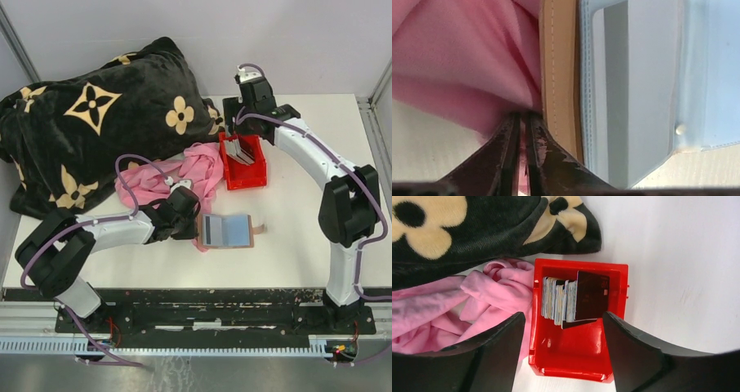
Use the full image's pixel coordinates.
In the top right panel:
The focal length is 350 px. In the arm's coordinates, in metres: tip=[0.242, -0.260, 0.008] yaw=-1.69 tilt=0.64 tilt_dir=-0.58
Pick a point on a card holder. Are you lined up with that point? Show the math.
Card holder: at (557, 65)
Going straight down, the gripper lands at: (519, 116)
Error right in the picture ≈ 0.008 m
Error up in the picture ≈ 0.028 m
Picture right, in the arm's axes = (cos(yaw), sin(yaw)) = (cos(-1.69), sin(-1.69)) = (-0.119, -0.993)
Picture up, in the arm's axes = (-sin(yaw), cos(yaw)) = (0.993, -0.119)
Move = error right · picture right + error up · picture up = 0.008 · (-0.119, -0.993) + 0.028 · (0.993, -0.119) = (0.027, -0.011) m
Goal = tip + move = (0.242, -0.260) + (0.027, -0.011) = (0.269, -0.271) m
Length of the move = √(0.027² + (-0.011)²) = 0.029 m
Lined up (within 0.02 m)? 0.029 ≥ 0.02, so no
